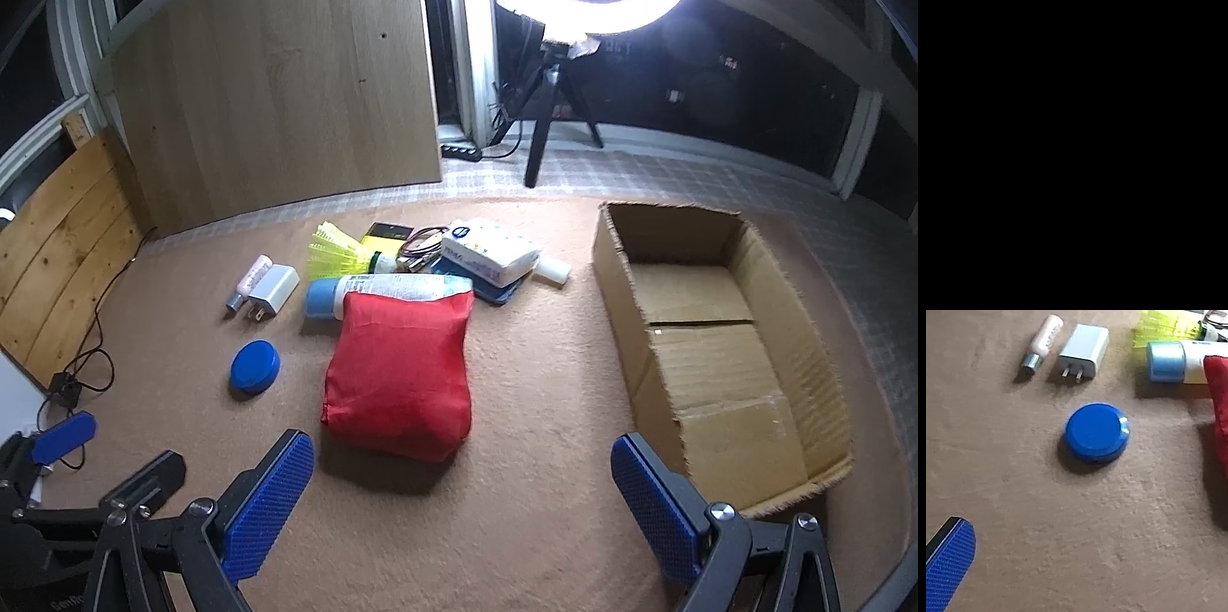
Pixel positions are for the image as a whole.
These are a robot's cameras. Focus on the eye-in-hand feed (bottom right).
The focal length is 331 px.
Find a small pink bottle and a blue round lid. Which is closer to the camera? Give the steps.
Small pink bottle: pixel (1042, 345), depth: about 30.3 cm
Blue round lid: pixel (1096, 434), depth: about 25.1 cm
Compare the depths: 25.1 < 30.3
Closer: blue round lid
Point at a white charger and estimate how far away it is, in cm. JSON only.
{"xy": [1082, 353], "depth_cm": 28.7}
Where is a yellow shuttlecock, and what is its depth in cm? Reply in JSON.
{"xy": [1164, 321], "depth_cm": 28.7}
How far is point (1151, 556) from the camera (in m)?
0.210
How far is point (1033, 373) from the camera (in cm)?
30.6
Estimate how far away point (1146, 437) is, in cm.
26.4
